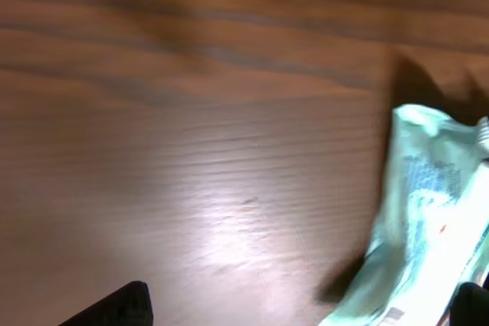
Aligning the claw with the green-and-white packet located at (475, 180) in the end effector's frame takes seven centimetres to the right and zero centimetres up.
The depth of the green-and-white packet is fifteen centimetres.
